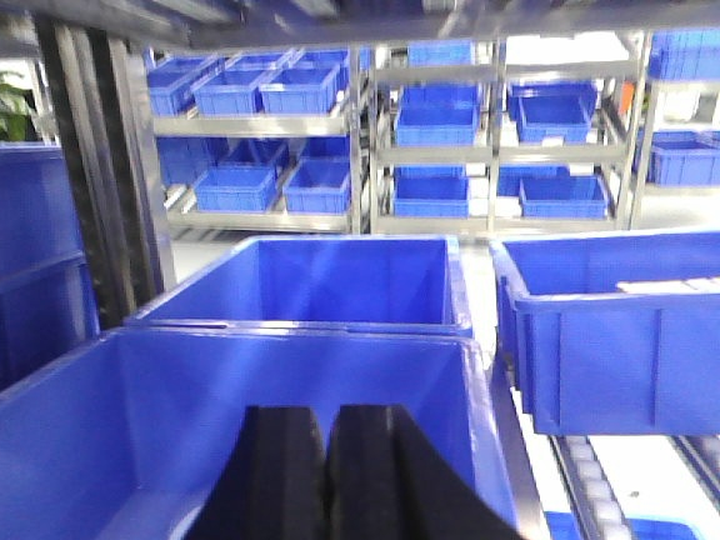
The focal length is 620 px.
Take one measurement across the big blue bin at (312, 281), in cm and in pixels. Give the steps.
Actual span ≈ 35.8 cm
Opposite edges: (188, 278), (464, 286)
Apparent span = √((464 - 188)² + (286 - 278)²) = 276 px
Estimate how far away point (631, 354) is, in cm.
67.8
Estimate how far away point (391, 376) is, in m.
0.56
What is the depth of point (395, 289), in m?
1.02
